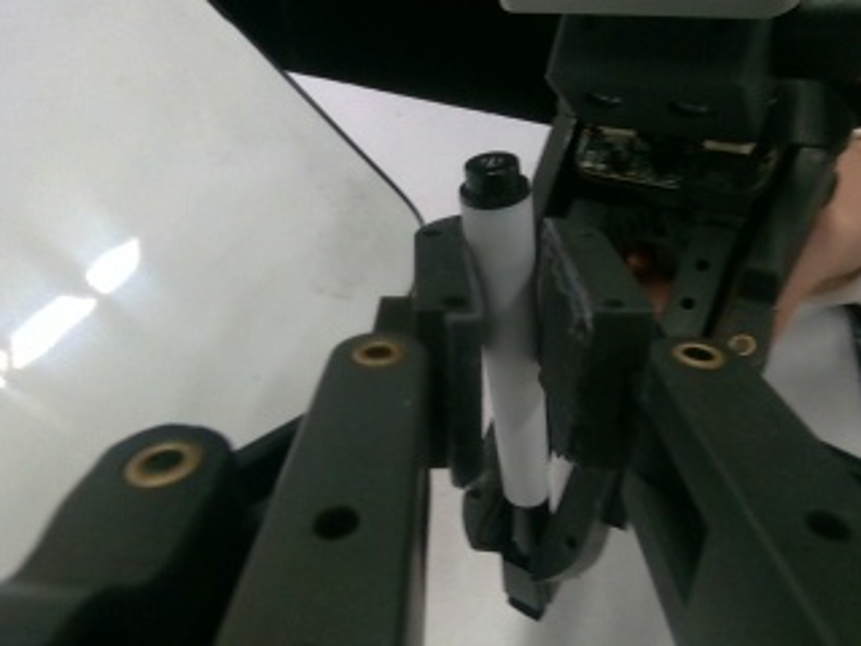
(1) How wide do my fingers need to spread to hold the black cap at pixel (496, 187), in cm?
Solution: 1.0
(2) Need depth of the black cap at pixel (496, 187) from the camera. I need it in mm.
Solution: 99
